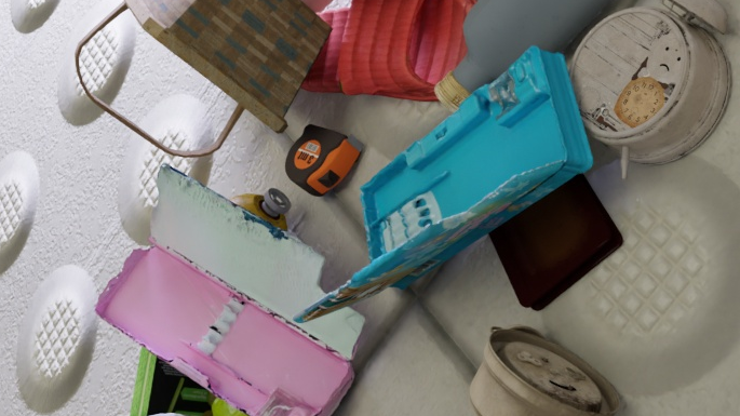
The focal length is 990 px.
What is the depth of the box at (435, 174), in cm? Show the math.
Opposite edges: (299, 315), (586, 132)
Actual size ~ 24.3 cm
Apparent size = sqrt((586 - 299)**2 + (315 - 132)**2) = 340 px
Depth = focal length * actual size / apparent size = 990 * 24.3 / 340 = 70.8 cm
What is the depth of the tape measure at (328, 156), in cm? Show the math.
Opposite edges: (342, 133), (304, 191)
Actual size ~ 6.1 cm
Apparent size = sqrt((342 - 304)**2 + (191 - 133)**2) = 69 px
Depth = focal length * actual size / apparent size = 990 * 6.1 / 69 = 87.5 cm
